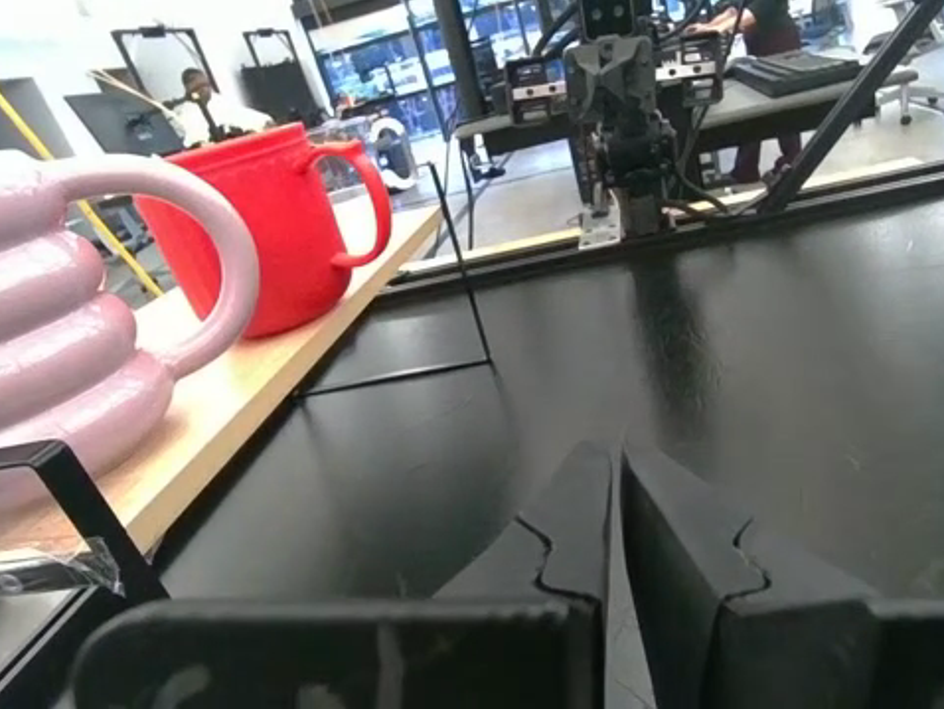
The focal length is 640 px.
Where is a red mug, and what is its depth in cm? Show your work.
Position in the image: (259, 168)
Endpoints: (259, 133), (333, 303)
Size in the image = sqrt((333 - 259)^2 + (303 - 133)^2) = 185 px
Actual size ≈ 8.7 cm
Depth = focal length * actual size / size in the image = 640 * 8.7 / 185 = 30.1 cm
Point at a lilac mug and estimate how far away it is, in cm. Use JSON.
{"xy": [34, 372], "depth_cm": 19.7}
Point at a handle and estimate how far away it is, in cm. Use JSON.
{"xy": [109, 174], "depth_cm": 22.6}
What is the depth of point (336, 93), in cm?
493.4
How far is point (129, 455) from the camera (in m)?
0.233
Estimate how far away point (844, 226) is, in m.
0.665
